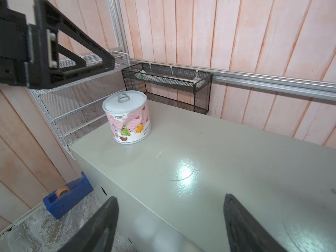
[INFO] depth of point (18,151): 50.4 cm
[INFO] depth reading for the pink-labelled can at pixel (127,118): 22.0 cm
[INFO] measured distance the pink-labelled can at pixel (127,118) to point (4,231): 73.6 cm
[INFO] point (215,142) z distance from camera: 23.6 cm
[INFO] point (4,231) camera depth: 53.1 cm
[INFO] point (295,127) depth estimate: 41.2 cm
